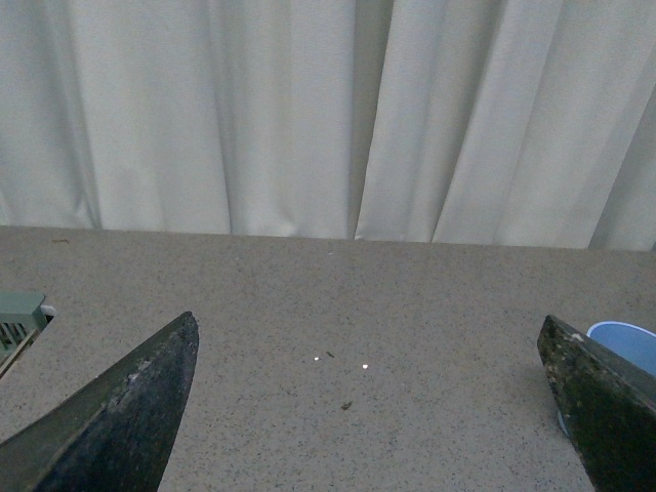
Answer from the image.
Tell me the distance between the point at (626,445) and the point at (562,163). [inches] Straight line: 24.1 in.
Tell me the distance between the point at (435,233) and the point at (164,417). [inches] Straight line: 24.0 in.
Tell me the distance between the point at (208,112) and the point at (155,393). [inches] Straight line: 21.2 in.
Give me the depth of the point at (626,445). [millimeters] Close to 73 mm.
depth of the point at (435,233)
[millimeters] Looks like 654 mm.
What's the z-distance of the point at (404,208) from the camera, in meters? Approximately 0.634 m.
